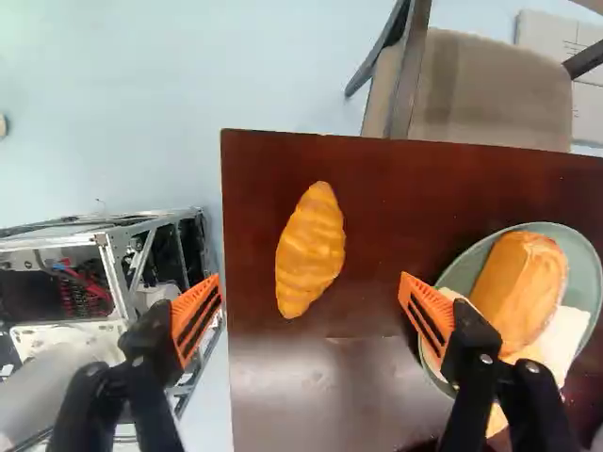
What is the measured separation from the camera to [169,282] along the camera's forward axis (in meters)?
0.662

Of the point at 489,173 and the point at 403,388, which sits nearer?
the point at 489,173

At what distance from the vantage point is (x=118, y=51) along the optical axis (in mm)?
820

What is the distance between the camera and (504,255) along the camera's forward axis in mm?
239

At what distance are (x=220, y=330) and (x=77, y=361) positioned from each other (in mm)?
648

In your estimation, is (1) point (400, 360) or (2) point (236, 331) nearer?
(2) point (236, 331)

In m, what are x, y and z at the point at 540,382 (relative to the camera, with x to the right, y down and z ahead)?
(0.098, 0.064, 0.091)

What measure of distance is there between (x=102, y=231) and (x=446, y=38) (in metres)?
0.823

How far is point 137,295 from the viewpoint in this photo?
0.581 m

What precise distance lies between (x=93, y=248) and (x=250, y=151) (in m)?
0.552

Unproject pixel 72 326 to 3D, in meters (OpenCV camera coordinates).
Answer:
(-0.490, 0.190, 0.443)

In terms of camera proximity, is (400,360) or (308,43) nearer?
(400,360)

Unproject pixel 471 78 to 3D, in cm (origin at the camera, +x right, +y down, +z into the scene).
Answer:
(36.2, -34.9, 49.4)

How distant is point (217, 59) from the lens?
850 millimetres

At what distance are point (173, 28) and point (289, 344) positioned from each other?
1165 millimetres

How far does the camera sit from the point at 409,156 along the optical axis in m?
0.240

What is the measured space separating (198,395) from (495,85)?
5.375ft

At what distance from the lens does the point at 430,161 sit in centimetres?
24.3

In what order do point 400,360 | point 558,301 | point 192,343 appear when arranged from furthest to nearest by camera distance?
point 400,360 → point 558,301 → point 192,343

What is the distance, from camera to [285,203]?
0.239 m

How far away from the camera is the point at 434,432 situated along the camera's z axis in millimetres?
328

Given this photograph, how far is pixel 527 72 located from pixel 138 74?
48.48 inches

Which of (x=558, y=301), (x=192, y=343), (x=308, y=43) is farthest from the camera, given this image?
(x=308, y=43)
